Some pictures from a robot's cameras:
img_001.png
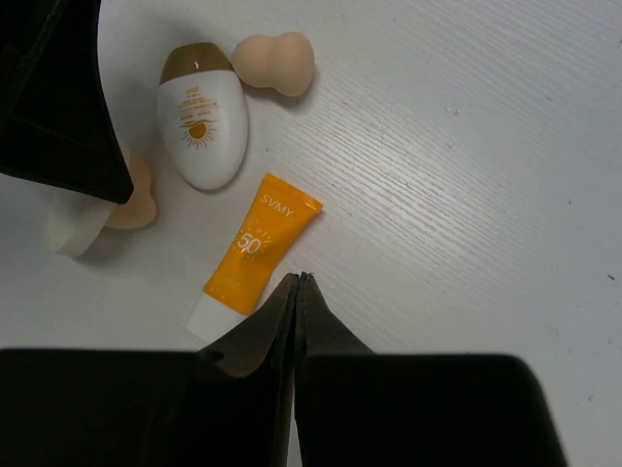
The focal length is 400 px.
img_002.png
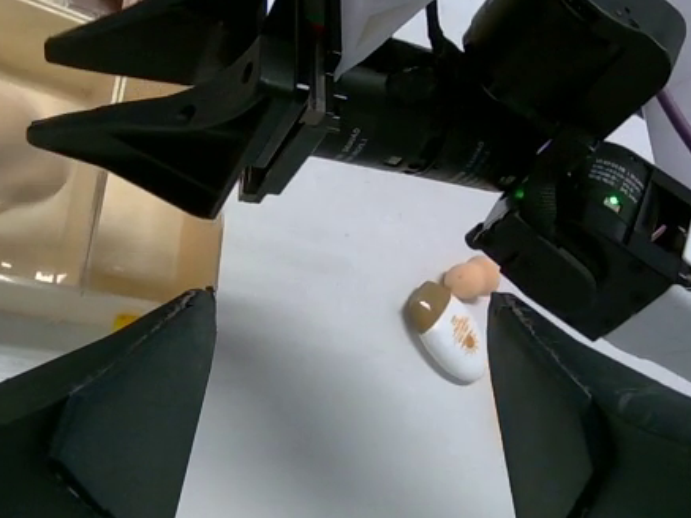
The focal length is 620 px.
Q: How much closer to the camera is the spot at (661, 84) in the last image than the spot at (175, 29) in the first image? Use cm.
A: 9.2 centimeters
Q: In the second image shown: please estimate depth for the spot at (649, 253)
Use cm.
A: About 24.8 centimeters
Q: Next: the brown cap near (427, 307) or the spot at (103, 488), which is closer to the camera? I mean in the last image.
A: The spot at (103, 488)
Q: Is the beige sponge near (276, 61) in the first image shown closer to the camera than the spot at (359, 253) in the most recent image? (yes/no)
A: Yes
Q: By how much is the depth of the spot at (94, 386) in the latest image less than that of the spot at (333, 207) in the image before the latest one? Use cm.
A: 18.1 centimeters
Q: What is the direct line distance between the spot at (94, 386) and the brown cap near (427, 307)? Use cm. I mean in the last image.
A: About 45.9 centimeters
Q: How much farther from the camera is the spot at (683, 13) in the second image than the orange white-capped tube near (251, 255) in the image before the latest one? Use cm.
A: 58.0 centimeters
